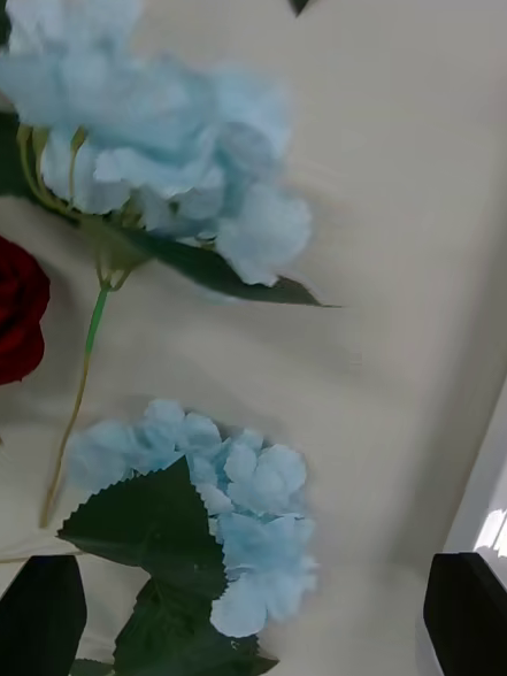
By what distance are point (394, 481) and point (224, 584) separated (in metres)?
0.127

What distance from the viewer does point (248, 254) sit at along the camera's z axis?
0.580 ft

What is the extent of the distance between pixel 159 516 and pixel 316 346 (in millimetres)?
127

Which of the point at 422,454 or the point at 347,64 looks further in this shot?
the point at 422,454

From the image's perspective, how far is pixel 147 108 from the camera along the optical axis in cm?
13.5

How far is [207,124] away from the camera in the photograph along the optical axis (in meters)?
0.145

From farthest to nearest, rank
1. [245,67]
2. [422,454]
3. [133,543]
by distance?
[422,454] > [245,67] > [133,543]

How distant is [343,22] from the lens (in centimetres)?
22.5

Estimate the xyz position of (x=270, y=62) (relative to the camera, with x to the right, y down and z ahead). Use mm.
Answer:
(9, -141, 232)

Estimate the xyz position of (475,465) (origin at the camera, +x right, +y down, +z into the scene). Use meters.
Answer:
(0.134, 0.077, 0.273)

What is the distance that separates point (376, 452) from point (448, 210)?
0.146 metres

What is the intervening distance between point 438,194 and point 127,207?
0.164 meters

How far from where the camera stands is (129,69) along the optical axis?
13.5 cm

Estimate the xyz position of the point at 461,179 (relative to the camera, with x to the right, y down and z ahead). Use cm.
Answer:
(10.8, -8.2, 23.7)

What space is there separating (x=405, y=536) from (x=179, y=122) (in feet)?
0.903

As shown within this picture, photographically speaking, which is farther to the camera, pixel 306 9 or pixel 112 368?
pixel 112 368

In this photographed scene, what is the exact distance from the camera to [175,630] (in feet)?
0.860

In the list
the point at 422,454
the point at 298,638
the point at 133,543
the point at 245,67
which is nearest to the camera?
the point at 133,543

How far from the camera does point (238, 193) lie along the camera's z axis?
0.167 meters

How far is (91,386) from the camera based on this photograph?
0.285 meters

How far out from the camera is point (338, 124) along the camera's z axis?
0.775 ft

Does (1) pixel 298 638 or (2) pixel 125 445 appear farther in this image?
(1) pixel 298 638

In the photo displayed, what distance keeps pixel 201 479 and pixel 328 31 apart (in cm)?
23.2
